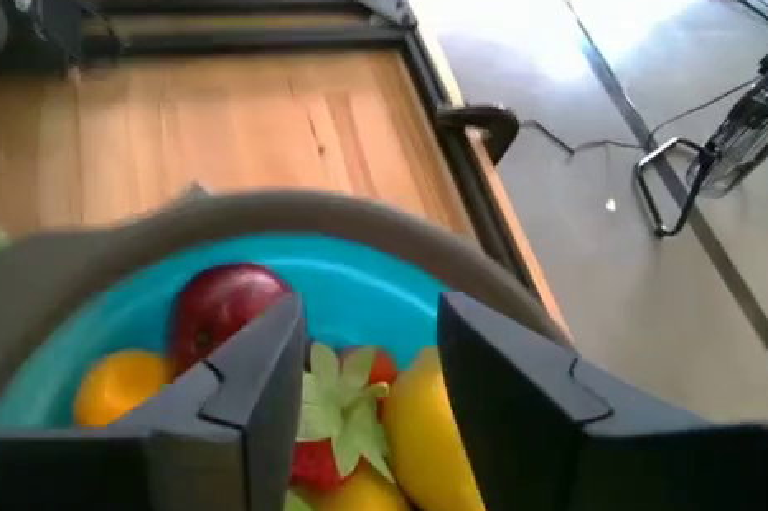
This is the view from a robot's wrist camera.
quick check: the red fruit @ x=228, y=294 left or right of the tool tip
left
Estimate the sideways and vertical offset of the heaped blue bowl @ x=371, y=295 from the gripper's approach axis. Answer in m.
right 0.005 meters and down 0.038 meters
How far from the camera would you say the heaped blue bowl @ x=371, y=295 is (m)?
0.194 meters
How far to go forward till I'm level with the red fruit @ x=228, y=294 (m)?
0.045 meters
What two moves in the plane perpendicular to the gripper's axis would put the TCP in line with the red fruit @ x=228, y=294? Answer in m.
left 0.041 meters and down 0.021 meters
